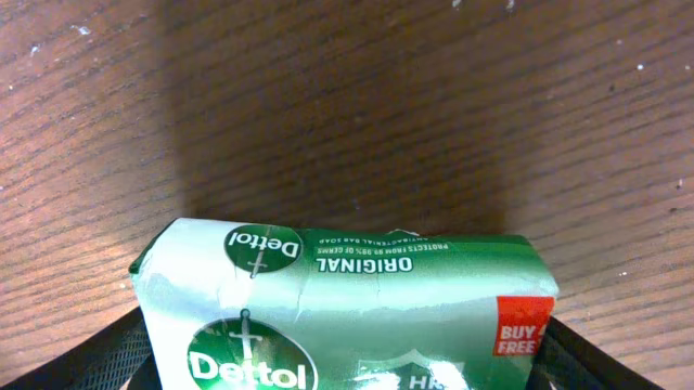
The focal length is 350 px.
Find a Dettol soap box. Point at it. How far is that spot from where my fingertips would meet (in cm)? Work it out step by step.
Where the fingertips would meet: at (343, 322), depth ≈ 9.5 cm
Dettol soap box: at (285, 308), depth ≈ 6.6 cm
Ahead = object depth - fingertip depth = 6.6 - 9.5 = -2.9 cm
Right of the fingertips ≈ -1.1 cm
Down from the fingertips ≈ -1.3 cm
Total distance = √(ahead² + right² + down²) = √((-2.9)² + (-1.1)² + (-1.3)²) = 3.4 cm
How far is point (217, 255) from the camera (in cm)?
7.0
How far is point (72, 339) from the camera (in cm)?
11.4
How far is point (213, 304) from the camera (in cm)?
6.7
